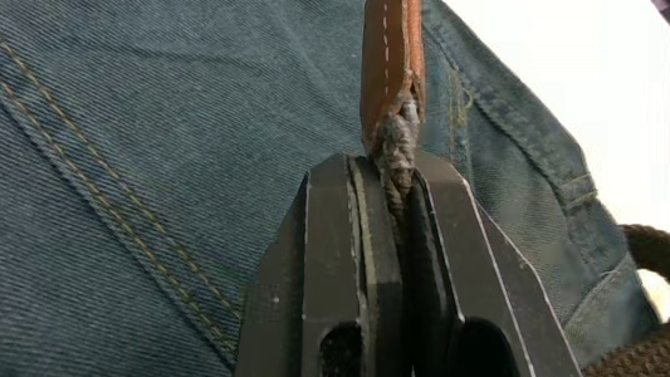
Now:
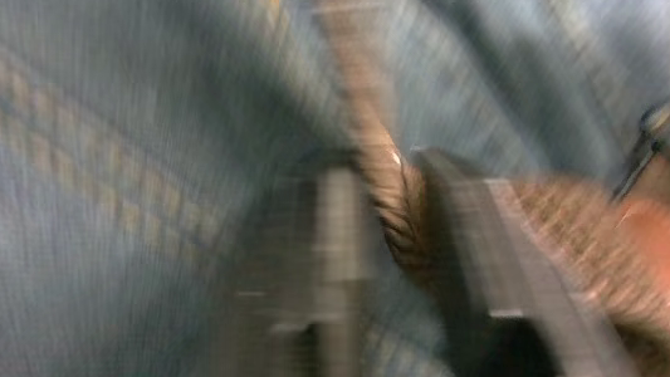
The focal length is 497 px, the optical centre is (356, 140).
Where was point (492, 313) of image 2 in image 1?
on the gripper
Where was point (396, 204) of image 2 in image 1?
moved
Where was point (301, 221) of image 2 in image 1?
on the gripper
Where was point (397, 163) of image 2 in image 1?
moved
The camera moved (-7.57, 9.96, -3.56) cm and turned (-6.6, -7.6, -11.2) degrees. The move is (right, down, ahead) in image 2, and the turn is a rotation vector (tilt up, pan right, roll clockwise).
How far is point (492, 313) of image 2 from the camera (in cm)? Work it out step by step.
In image 1: it moves with the camera, so can't triangulate
Depth: about 5.7 cm
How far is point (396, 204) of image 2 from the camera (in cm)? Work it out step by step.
In image 1: it moved, so can't triangulate
Depth: about 8.0 cm
